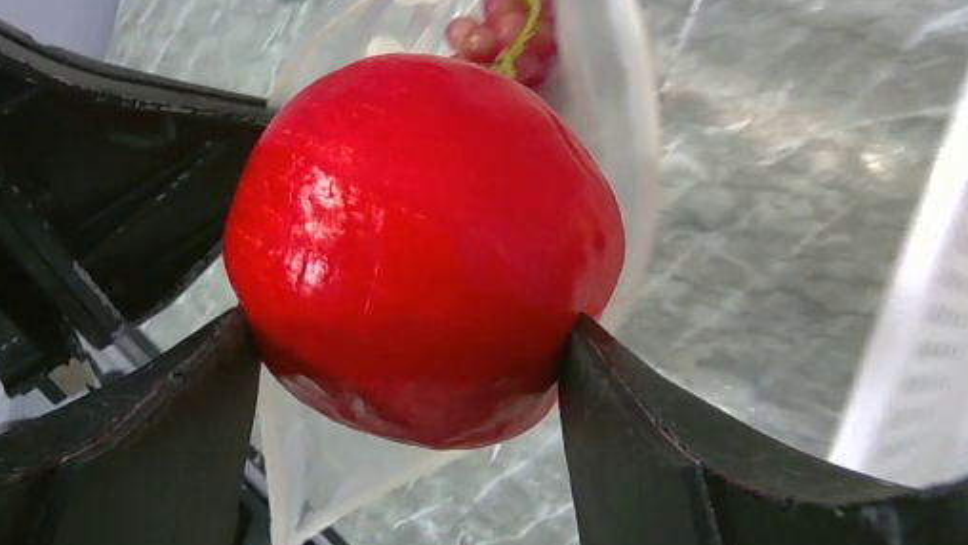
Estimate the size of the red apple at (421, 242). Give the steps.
Real span ≈ 7.0 cm
Opposite edges: (334, 419), (504, 78)
Apparent span = √((504 - 334)² + (419 - 78)²) = 381 px
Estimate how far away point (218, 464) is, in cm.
11.9
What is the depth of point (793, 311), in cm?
31.1
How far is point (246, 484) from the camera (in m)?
0.51
